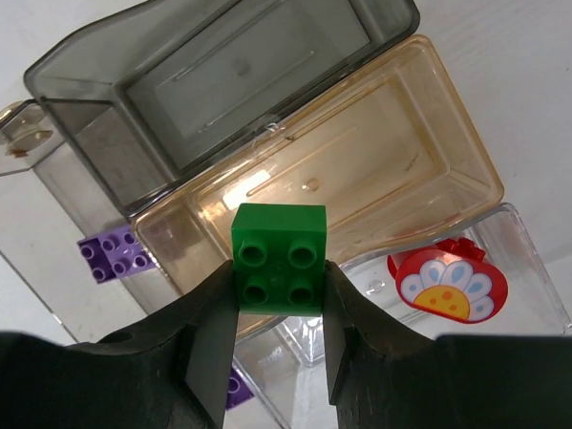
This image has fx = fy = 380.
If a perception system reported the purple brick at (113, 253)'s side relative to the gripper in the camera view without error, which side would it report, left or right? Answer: left
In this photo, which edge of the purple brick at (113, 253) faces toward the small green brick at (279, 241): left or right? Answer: right
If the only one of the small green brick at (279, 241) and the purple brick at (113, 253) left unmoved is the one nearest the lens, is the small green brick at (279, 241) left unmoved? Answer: yes
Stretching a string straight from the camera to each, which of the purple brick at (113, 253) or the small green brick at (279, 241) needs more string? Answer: the purple brick
